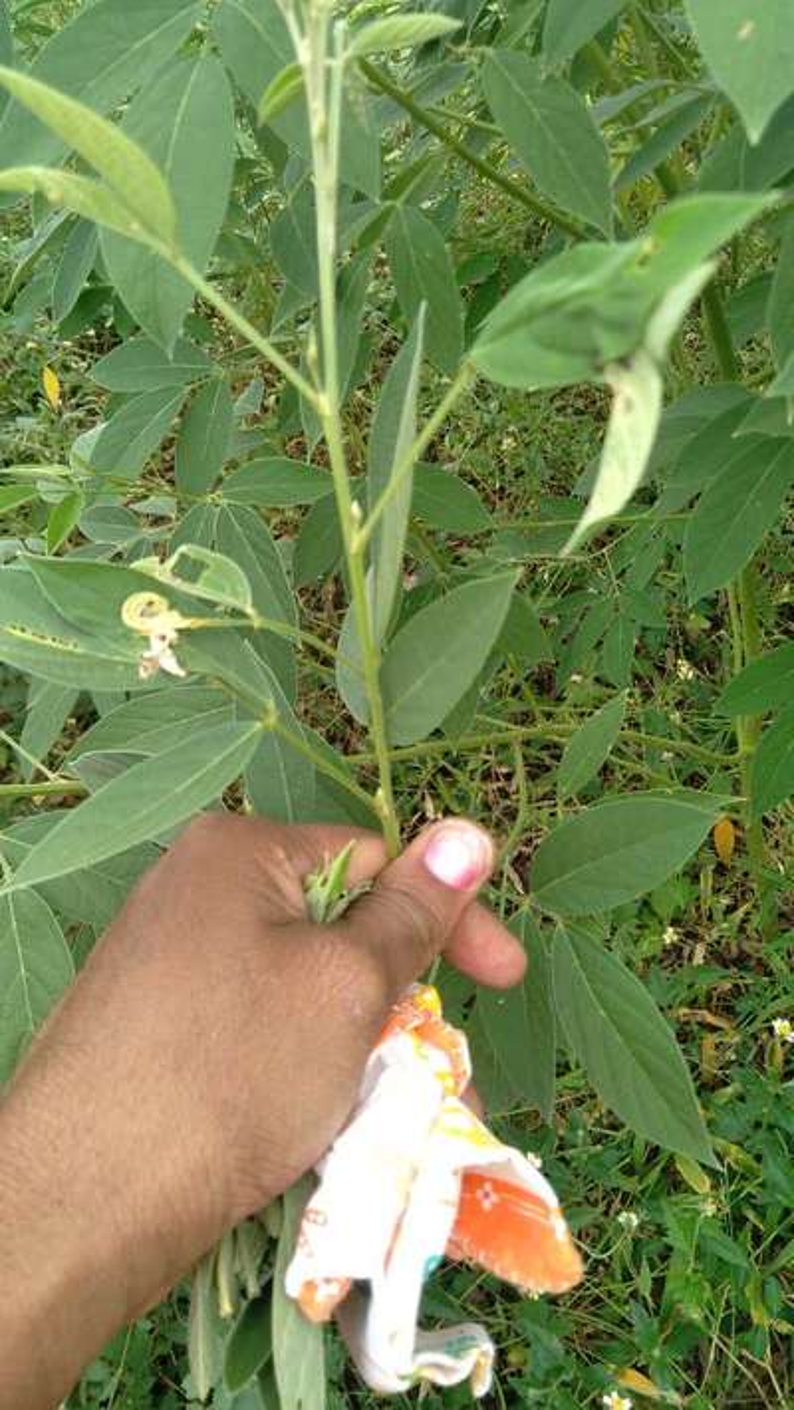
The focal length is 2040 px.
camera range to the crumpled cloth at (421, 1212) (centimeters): 89.0
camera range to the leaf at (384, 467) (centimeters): 92.4
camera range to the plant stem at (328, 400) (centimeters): 76.7
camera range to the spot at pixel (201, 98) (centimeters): 89.3
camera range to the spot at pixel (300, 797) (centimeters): 102.3
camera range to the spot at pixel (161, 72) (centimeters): 90.5
